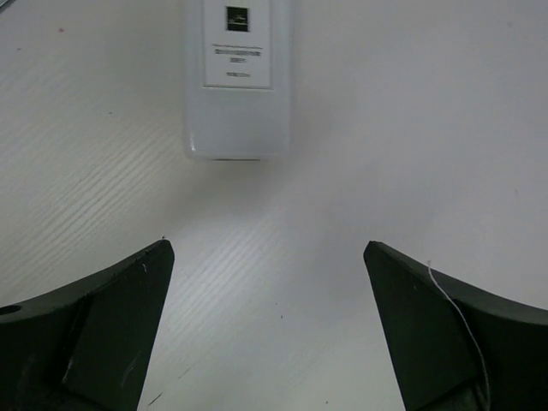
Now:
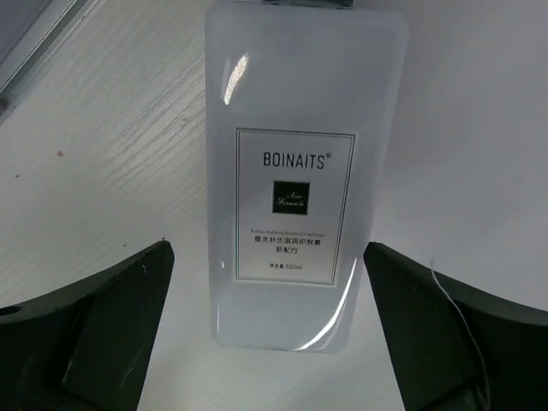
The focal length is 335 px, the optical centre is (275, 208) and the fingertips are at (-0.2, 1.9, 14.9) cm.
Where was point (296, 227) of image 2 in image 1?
[243, 42]
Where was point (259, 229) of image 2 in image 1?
[217, 44]
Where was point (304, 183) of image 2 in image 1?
[244, 8]
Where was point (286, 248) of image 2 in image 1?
[237, 59]
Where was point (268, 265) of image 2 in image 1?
[226, 74]
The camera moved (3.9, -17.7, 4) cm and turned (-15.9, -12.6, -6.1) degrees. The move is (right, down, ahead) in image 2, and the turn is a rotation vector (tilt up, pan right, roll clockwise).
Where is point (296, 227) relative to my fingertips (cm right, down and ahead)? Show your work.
In image 1: (243, 42)
Lens distortion: small
Corrected for the turn = (243, 42) rotated by (15.9, 12.6, 6.1) degrees = (346, -98)
Shift in y = -98 - 227 = -325 px
Pixels from centre = -98 - 208 = -306 px
Depth = (focal length × move down - pixels from centre × move ahead) / shift = (335 × (-17.7) - (-306) × 4) / (-325) = (-5929.5 - (-1224)) / (-325) = -4705.5 / (-325) = 14.5 cm
Right of the camera = (x - centre x) × depth / focal length = (296 - 275) × 14.5 / 335 = 0.9 cm
Down from the camera = (y - centre y) × depth / focal length = (227 - 208) × 14.5 / 335 = 0.8 cm
From the fingertips = (right, down, depth) - fingertips = (0.9, 0.8, 14.5) - (-0.2, 1.9, 14.9) = (1.1, -1.1, -0.4) cm
Between the fingers? maybe
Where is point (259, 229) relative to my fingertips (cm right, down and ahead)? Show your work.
In image 1: (217, 44)
Lens distortion: small
Corrected for the turn = (217, 44) rotated by (15.9, 12.6, 6.1) degrees = (314, -94)
Shift in y = -94 - 229 = -323 px
Pixels from centre = -94 - 208 = -302 px
Depth = (focal length × move down - pixels from centre × move ahead) / shift = (335 × (-17.7) - (-302) × 4) / (-323) = (-5929.5 - (-1208)) / (-323) = -4721.5 / (-323) = 14.6 cm
Right of the camera = (x - centre x) × depth / focal length = (259 - 275) × 14.6 / 335 = -0.7 cm
Down from the camera = (y - centre y) × depth / focal length = (229 - 208) × 14.6 / 335 = 0.9 cm
From the fingertips = (right, down, depth) - fingertips = (-0.7, 0.9, 14.6) - (-0.2, 1.9, 14.9) = (-0.5, -1.0, -0.3) cm
Between the fingers? maybe
